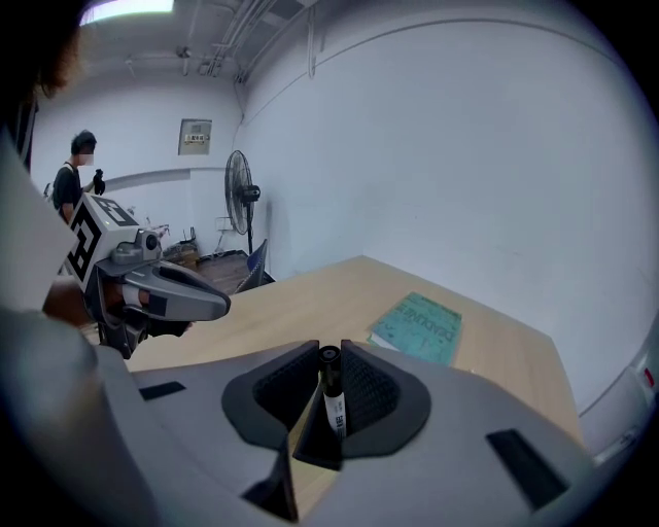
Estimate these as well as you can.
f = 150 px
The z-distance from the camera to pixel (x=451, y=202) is 0.485 meters.
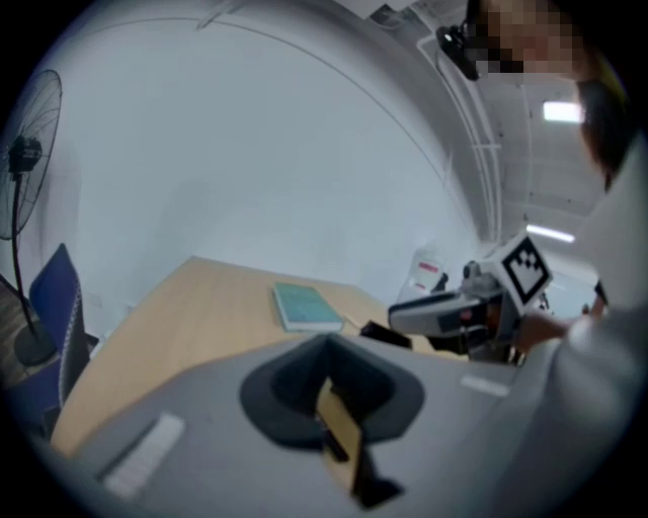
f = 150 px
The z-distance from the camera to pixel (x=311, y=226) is 0.801 meters.
